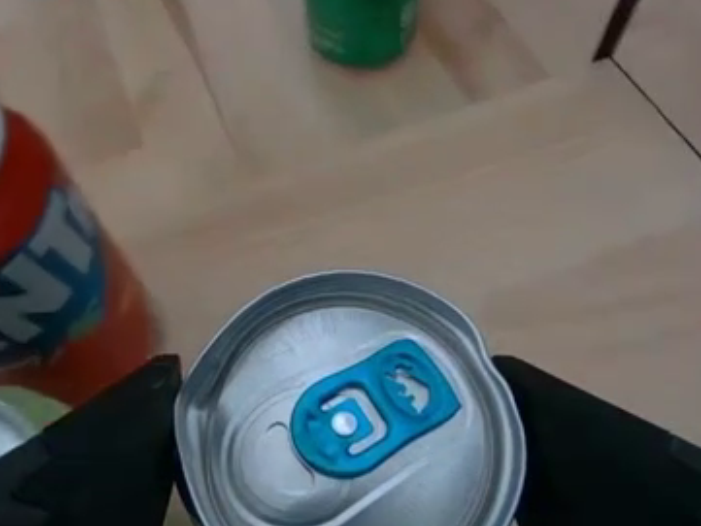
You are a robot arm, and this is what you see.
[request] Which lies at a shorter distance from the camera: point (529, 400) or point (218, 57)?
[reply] Point (529, 400)
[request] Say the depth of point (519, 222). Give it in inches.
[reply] 10.8 in
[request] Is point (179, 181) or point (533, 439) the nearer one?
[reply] Point (533, 439)
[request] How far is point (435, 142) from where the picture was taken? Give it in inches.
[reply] 11.8 in
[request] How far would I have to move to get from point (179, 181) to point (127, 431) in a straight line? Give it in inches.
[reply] 11.3 in
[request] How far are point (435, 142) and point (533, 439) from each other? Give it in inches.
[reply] 8.8 in
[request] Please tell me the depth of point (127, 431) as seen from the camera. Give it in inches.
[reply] 2.9 in
